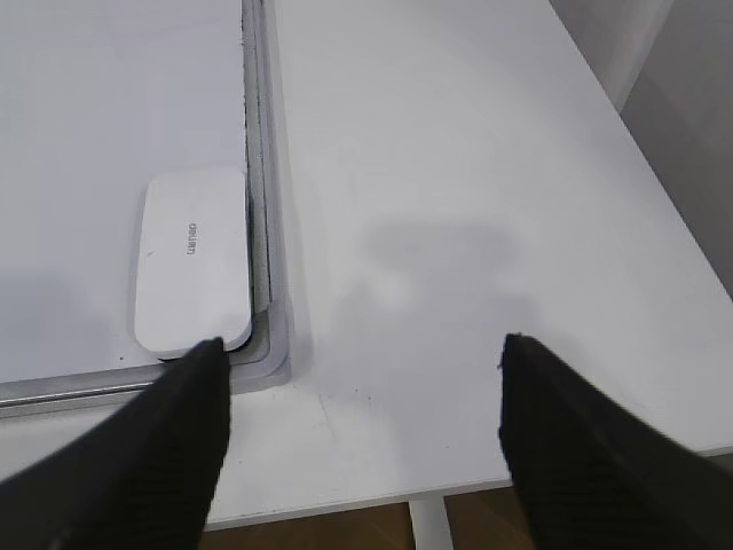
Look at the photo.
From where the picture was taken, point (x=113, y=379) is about 32 cm away.
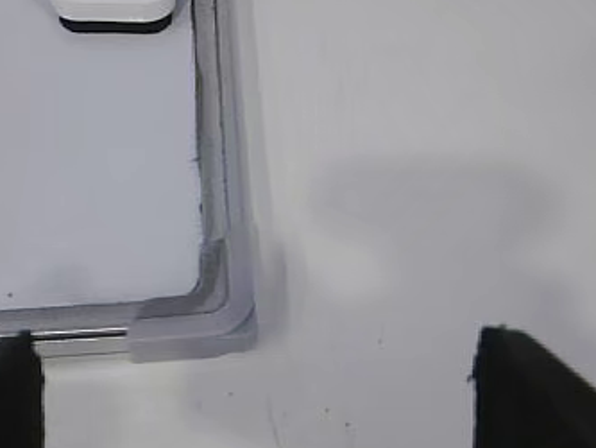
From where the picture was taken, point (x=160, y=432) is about 32 cm away.
